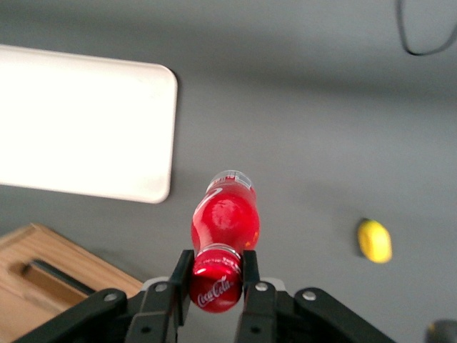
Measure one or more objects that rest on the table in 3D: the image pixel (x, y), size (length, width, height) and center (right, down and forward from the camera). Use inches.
1. yellow lemon: [374, 240]; [3.1, 2.0, 2.0]; [11.5, 5.4, 21.6] in

